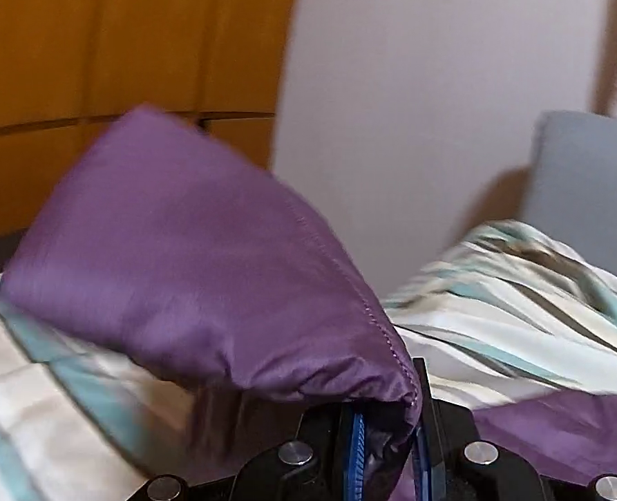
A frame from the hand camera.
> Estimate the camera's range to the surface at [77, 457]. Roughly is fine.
0.25m.
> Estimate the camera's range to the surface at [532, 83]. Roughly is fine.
1.03m.
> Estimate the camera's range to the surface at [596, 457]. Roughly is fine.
0.24m.
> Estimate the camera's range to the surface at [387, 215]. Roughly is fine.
1.39m.
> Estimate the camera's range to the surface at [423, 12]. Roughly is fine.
1.17m.
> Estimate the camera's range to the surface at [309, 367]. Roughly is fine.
0.09m.
